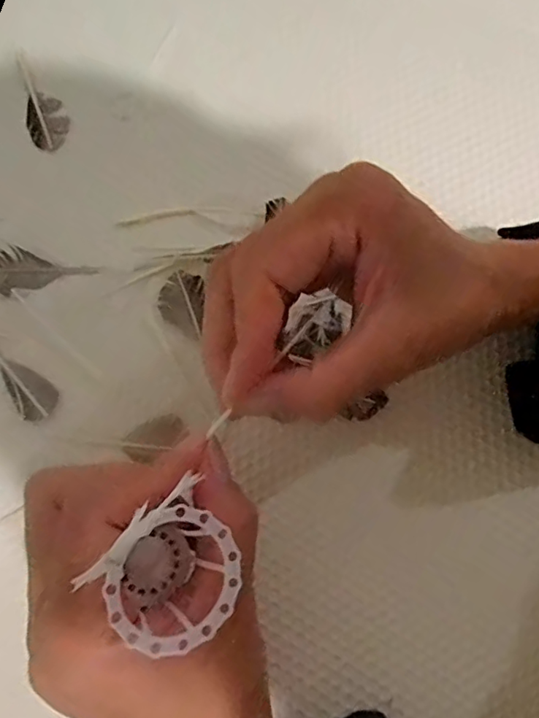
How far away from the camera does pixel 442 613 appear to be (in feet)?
0.789

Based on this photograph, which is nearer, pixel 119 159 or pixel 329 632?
pixel 329 632

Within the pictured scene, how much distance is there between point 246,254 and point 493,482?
0.533 feet

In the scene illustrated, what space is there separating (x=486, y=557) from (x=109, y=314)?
20.7 cm

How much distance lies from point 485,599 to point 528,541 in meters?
0.032

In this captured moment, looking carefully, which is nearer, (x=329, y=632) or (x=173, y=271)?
(x=329, y=632)

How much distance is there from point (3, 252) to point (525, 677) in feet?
1.012

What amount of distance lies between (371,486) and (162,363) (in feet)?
0.370

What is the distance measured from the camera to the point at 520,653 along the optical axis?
23.7 cm

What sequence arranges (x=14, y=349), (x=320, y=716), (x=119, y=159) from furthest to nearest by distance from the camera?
(x=119, y=159)
(x=14, y=349)
(x=320, y=716)

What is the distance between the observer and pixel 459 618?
0.240 metres

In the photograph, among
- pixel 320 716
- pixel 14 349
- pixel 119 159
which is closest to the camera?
pixel 320 716

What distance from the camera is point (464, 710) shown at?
234mm

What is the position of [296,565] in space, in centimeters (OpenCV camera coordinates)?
(1.2, 9.2, 24.3)

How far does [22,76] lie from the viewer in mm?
288

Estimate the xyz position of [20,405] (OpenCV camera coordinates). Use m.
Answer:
(-0.116, 0.021, 0.252)

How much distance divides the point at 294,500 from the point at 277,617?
0.164 ft

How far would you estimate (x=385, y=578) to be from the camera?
0.243 meters

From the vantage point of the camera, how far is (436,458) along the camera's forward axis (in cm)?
25.3

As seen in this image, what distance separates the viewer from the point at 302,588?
0.791ft

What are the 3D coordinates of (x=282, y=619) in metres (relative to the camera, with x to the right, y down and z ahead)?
(0.006, 0.114, 0.238)

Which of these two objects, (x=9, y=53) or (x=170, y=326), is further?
(x=9, y=53)

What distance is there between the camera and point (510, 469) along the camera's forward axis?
0.834 feet
